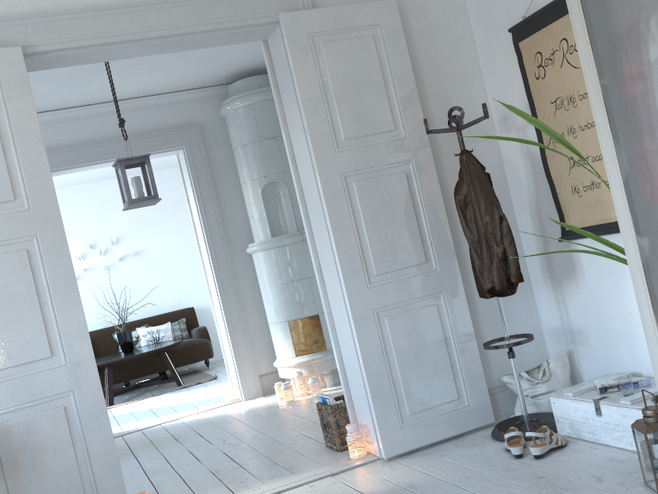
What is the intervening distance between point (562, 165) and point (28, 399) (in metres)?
2.76

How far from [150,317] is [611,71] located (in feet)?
23.0

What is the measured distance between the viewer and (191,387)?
27.9ft

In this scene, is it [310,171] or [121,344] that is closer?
[310,171]

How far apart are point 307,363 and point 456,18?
3.17 metres

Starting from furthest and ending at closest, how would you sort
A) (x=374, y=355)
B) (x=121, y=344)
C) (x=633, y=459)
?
(x=121, y=344) > (x=374, y=355) > (x=633, y=459)

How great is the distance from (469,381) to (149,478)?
210 cm

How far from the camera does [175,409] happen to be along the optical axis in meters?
7.21

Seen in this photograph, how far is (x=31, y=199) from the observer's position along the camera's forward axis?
3.39 meters

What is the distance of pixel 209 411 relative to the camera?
261 inches

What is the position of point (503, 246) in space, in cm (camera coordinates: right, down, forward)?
(84, 0, 374)

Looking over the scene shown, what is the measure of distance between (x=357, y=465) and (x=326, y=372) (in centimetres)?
252

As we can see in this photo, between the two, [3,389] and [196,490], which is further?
[196,490]

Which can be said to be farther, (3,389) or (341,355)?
(341,355)

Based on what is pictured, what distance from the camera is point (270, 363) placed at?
6915 millimetres

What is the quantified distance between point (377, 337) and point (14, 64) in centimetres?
218

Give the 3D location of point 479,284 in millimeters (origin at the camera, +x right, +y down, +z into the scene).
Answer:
(752, 187, 3862)

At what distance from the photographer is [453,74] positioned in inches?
170

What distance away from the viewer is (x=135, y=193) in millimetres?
4980

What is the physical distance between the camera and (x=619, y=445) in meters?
3.32

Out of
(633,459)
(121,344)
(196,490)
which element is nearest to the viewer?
(633,459)

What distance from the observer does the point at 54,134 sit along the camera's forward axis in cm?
644

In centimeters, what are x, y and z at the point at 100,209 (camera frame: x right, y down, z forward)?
(-314, -52, 1036)
